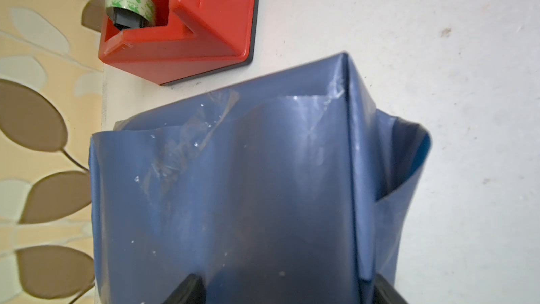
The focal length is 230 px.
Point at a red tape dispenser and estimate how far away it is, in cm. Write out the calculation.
Position in the image: (195, 40)
Endpoints: (107, 13), (255, 28)
Size in pixels = √((255 - 107)² + (28 - 13)²) = 149 px
Actual size ≈ 12.5 cm
Depth = focal length × actual size / size in pixels = 230 × 12.5 / 149 = 19.3 cm
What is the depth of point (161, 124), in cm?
12.5
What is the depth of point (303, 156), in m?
0.077
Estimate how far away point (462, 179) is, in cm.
10.9
